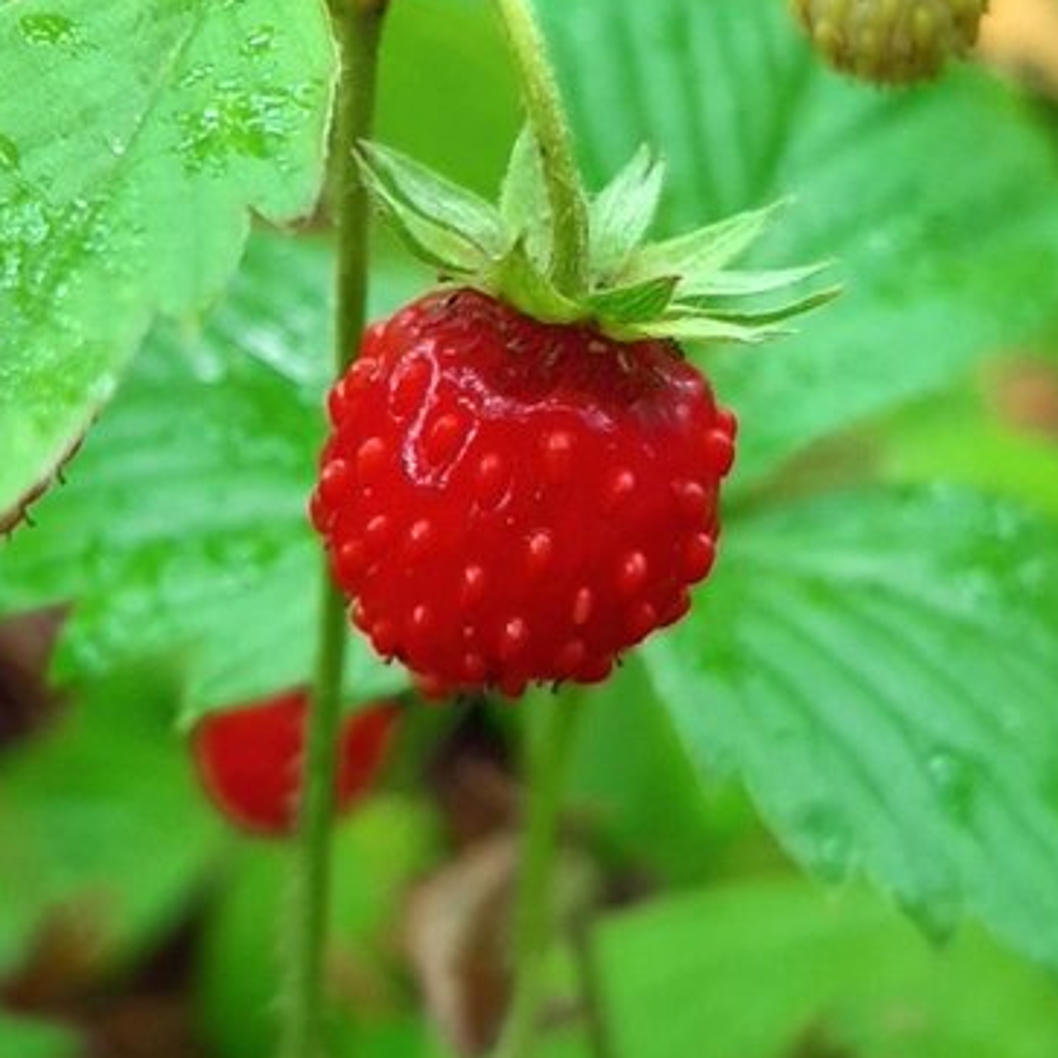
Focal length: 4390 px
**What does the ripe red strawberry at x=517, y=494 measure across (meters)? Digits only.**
0.012

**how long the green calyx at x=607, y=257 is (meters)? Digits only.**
0.014

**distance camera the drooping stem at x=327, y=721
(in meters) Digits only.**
0.143

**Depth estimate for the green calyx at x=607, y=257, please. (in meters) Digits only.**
0.132

